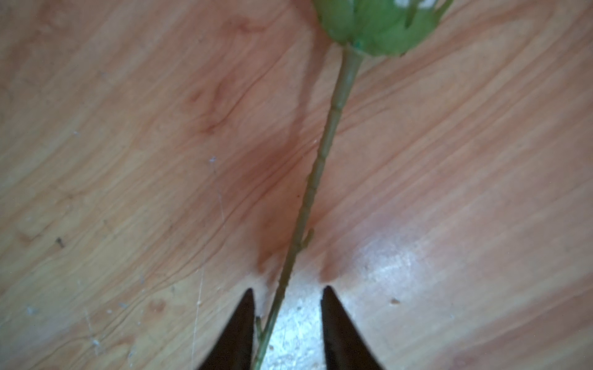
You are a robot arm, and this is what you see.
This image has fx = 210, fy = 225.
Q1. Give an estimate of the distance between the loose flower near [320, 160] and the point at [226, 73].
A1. Approximately 5.8 cm.

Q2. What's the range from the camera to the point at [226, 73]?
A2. Approximately 9.6 cm.

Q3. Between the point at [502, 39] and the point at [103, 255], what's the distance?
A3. Approximately 21.3 cm.

